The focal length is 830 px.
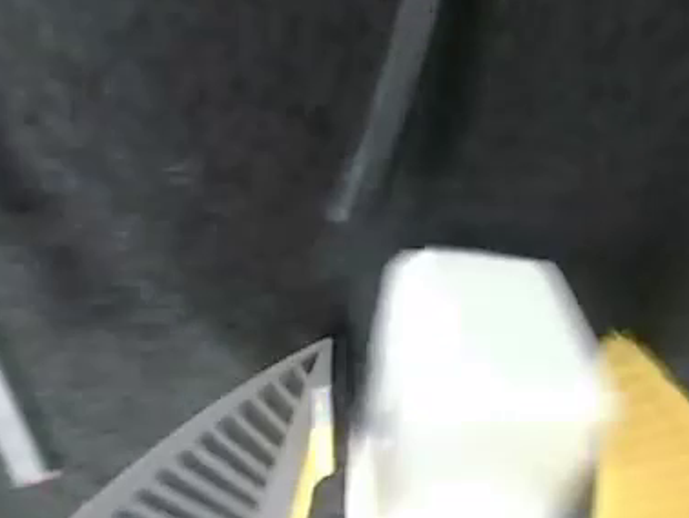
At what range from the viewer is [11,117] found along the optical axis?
4.20 inches

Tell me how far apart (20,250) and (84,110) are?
2.3 cm

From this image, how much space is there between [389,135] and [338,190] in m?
0.010

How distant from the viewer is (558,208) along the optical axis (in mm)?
107

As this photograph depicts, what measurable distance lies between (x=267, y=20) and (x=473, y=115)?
0.028m

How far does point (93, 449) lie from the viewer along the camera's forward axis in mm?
130

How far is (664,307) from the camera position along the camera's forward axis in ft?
0.370

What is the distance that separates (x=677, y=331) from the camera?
114 mm

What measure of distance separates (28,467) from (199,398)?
26 mm

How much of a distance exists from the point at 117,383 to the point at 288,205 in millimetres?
39

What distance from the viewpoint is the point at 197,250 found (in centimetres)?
11.3

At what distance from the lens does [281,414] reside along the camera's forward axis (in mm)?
109

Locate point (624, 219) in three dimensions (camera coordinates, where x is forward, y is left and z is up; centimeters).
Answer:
(10.8, -3.7, 0.5)

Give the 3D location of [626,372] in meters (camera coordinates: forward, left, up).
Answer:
(0.112, -0.038, -0.016)

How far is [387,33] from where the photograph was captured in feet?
0.324

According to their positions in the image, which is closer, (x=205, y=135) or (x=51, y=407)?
(x=205, y=135)

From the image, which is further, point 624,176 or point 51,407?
point 51,407

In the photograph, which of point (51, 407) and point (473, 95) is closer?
point (473, 95)

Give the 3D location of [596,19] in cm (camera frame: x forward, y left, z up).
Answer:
(9.7, -3.0, 2.8)

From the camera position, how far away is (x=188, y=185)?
0.359 ft
